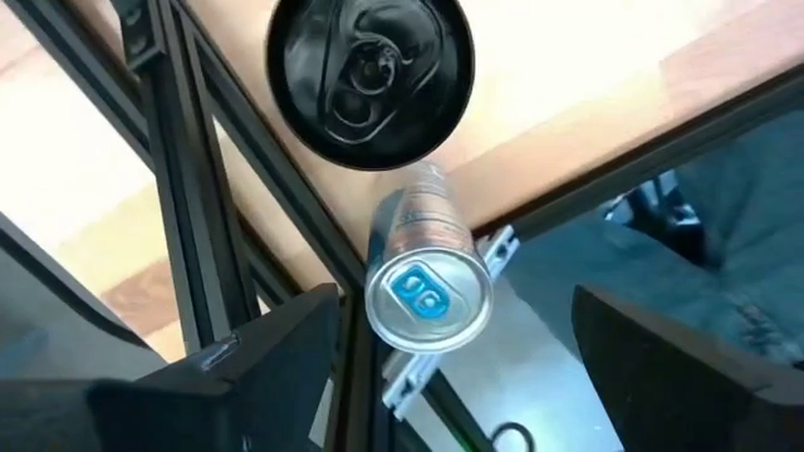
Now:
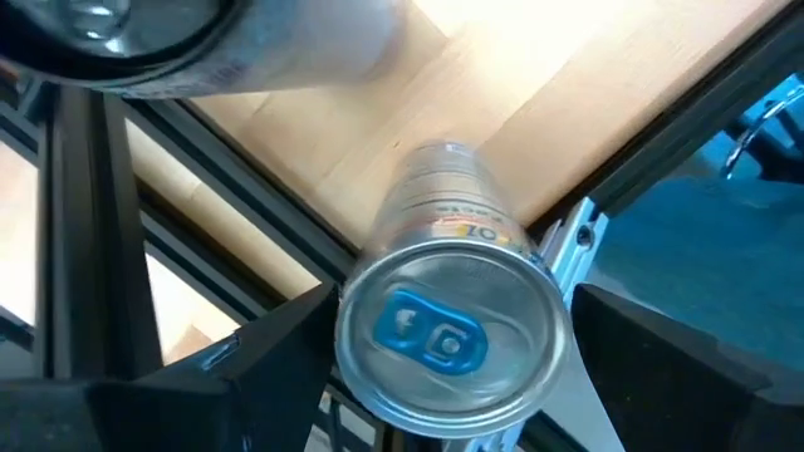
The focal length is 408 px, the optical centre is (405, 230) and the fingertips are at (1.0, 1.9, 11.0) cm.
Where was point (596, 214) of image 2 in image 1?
[512, 237]
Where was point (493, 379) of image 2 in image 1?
[444, 325]
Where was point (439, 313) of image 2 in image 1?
[429, 282]
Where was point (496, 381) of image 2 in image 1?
[446, 326]
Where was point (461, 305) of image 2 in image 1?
[441, 280]
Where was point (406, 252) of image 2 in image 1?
[419, 251]
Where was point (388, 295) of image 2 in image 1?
[407, 268]
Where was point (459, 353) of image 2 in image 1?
[432, 307]
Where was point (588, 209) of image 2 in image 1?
[509, 232]
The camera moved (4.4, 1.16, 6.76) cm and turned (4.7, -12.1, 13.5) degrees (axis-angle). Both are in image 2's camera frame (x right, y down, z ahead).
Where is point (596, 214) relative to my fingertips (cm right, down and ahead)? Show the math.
Same point in image 1: (512, 237)
Lens distortion: small
With the camera's turn undone = (512, 237) rotated by (-4.7, 12.1, -13.5) degrees = (613, 234)
Parallax in y = 234 − 214 = 20 px
Pixels from centre = 234 − 230 = 4 px
Depth = (focal length × move down − pixels from centre × move ahead) / parallax = (408 × 1.16 − 4 × 6.76) / 20 = (473.28 − 27.04) / 20 = 446.24 / 20 = 22.3 cm
Right of the camera = (x − centre x) × depth / focal length = (596 − 405) × 22.3 / 408 = 10.4 cm
Down from the camera = (y − centre y) × depth / focal length = (214 − 230) × 22.3 / 408 = -0.9 cm
From the fingertips = (right, down, depth) − fingertips = (10.4, -0.9, 22.3) − (1.0, 1.9, 11.0) = (9.4, -2.8, 11.3) cm
Would the fingertips close on that exact spot? no
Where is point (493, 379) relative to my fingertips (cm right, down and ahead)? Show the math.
Same point in image 1: (444, 325)
Lens distortion: small
With the camera's turn undone = (444, 325) rotated by (-4.7, 12.1, -13.5) degrees = (563, 343)
Parallax in x = 563 − 493 = 70 px
Pixels from centre = 563 − 405 = 158 px
Depth = (focal length × move right − pixels from centre × move ahead) / parallax = (408 × 4.4 − 158 × 6.76) / 70 = (1795.2 − 1068.08) / 70 = 727.12 / 70 = 10.4 cm
Right of the camera = (x − centre x) × depth / focal length = (493 − 405) × 10.4 / 408 = 2.2 cm
Down from the camera = (y − centre y) × depth / focal length = (379 − 230) × 10.4 / 408 = 3.8 cm
From the fingertips = (right, down, depth) − fingertips = (2.2, 3.8, 10.4) − (1.0, 1.9, 11.0) = (1.2, 1.9, -0.6) cm
Would the fingertips close on that exact spot? maybe
